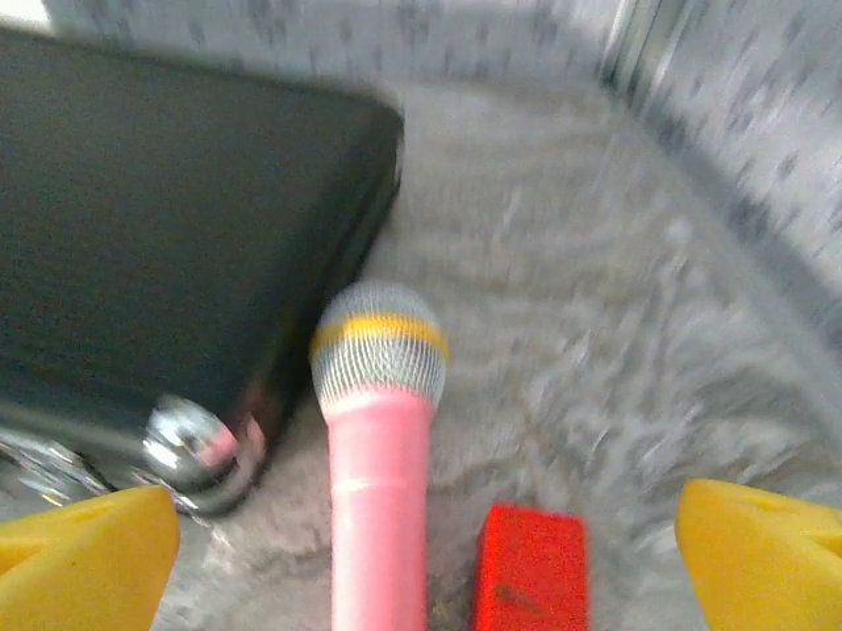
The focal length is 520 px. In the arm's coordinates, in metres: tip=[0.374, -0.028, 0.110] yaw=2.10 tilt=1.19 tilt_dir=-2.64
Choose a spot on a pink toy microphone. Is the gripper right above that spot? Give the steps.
Pink toy microphone: pixel (378, 342)
Where the gripper would land: (413, 606)
Error right in the image ≈ -0.013 m
Error up in the image ≈ 0.075 m
Image right, in the arm's axes = (cos(yaw), sin(yaw)) = (cos(2.10), sin(2.10)) = (-0.505, 0.863)
Image up, in the arm's axes = (-sin(yaw), cos(yaw)) = (-0.863, -0.505)
Move = error right × image right + error up × image up = -0.013 × (-0.505, 0.863) + 0.075 × (-0.863, -0.505) = (-0.058, -0.049) m
New position = tip + move = (0.374, -0.028) + (-0.058, -0.049) = (0.316, -0.077) m
Distance to move = √((-0.058)² + (-0.049)²) = 0.076 m
Lined up (within 0.02 m)? 0.076 ≥ 0.02, so no
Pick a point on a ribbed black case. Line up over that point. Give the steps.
Ribbed black case: pixel (188, 207)
Where the gripper would land: (413, 606)
Error right in the image ≈ -0.083 m
Error up in the image ≈ 0.118 m
Image right, in the arm's axes = (cos(yaw), sin(yaw)) = (cos(2.10), sin(2.10)) = (-0.505, 0.863)
Image up, in the arm's axes = (-sin(yaw), cos(yaw)) = (-0.863, -0.505)
Move = error right × image right + error up × image up = -0.083 × (-0.505, 0.863) + 0.118 × (-0.863, -0.505) = (-0.060, -0.131) m
New position = tip + move = (0.374, -0.028) + (-0.060, -0.131) = (0.314, -0.159) m
Distance to move = √((-0.060)² + (-0.131)²) = 0.144 m
Lined up before the move (within 0.02 m)? 0.144 ≥ 0.02, so no
